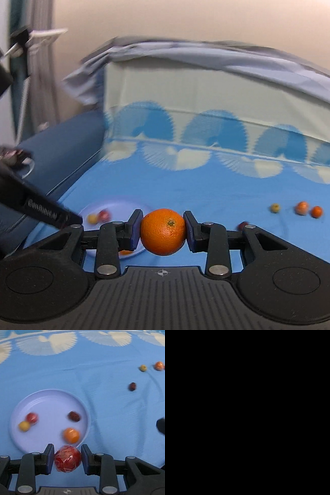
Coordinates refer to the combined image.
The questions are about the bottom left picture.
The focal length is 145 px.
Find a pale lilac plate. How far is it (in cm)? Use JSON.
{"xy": [18, 416], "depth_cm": 36.5}
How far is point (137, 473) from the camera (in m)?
0.071
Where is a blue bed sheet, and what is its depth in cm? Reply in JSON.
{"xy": [111, 418], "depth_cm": 37.5}
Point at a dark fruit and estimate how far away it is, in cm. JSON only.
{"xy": [132, 386], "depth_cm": 43.1}
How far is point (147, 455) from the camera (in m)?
0.314
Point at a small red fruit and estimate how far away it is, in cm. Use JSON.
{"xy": [32, 417], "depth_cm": 35.2}
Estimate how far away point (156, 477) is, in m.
0.062
